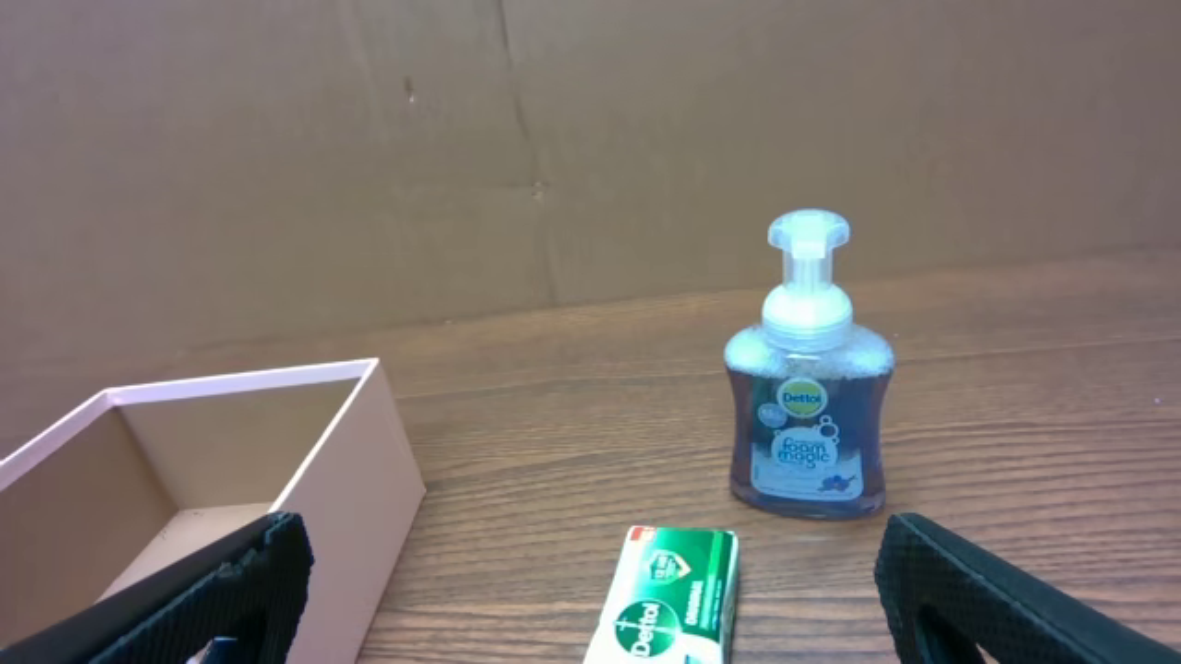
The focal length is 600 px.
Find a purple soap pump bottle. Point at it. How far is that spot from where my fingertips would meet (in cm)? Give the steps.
Where the fingertips would meet: at (583, 549), depth ≈ 9.5 cm
Purple soap pump bottle: at (809, 391), depth ≈ 28.3 cm
Forward = object depth - fingertip depth = 28.3 - 9.5 = 18.8 cm
Right of the fingertips ≈ 10.6 cm
Down from the fingertips ≈ -0.5 cm
Total distance = sqrt(forward^2 + right^2 + down^2) = sqrt(18.8^2 + 10.6^2 + (-0.5)^2) = 21.6 cm
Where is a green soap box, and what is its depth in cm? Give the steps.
Pixel: (668, 596)
Edge pixels: (608, 594), (735, 599)
Size in pixels = sqrt((735 - 608)^2 + (599 - 594)^2) = 127 px
Actual size ≈ 5.6 cm
Distance from the camera = focal length * actual size / size in pixels = 600 * 5.6 / 127 = 26.5 cm
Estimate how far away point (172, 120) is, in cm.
58.4
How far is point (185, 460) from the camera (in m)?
0.398
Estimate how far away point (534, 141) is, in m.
0.562
